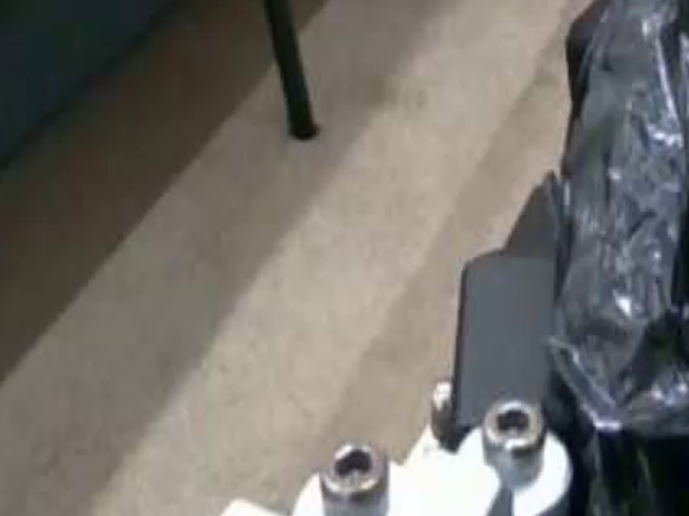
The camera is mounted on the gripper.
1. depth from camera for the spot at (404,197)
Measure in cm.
around 77.8 cm
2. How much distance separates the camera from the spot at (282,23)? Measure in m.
around 0.822 m
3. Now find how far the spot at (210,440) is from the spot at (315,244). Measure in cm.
around 18.1 cm
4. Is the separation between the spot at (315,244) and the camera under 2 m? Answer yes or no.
yes
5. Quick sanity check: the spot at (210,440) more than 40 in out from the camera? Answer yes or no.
no
